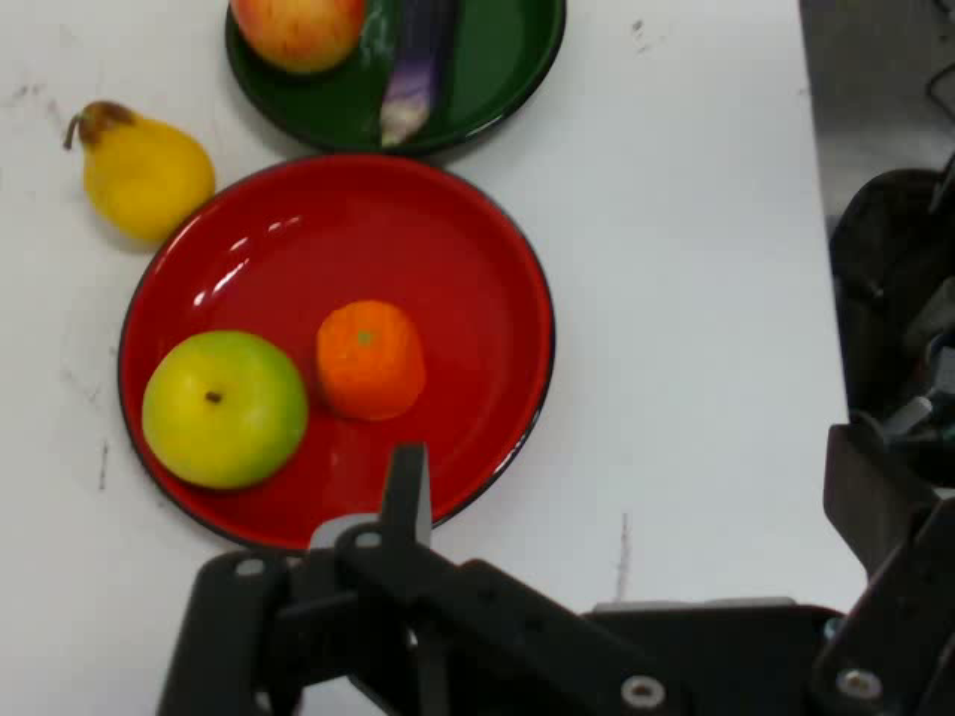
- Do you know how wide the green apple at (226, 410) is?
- 8.3 centimetres.
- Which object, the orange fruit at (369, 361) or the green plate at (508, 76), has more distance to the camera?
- The green plate.
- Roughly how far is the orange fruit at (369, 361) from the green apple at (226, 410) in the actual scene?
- 7.6 centimetres.
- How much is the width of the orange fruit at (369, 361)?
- 5.8 centimetres.
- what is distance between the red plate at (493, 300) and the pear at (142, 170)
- 21.3 centimetres.
